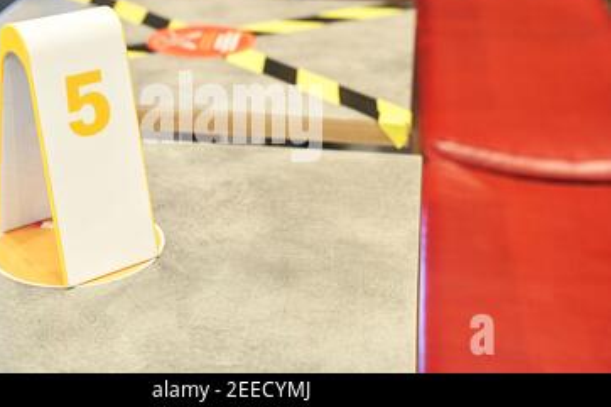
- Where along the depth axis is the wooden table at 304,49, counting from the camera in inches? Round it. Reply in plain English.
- Depth: 66 inches.
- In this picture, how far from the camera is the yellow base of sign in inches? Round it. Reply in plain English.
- I'd estimate 47 inches.
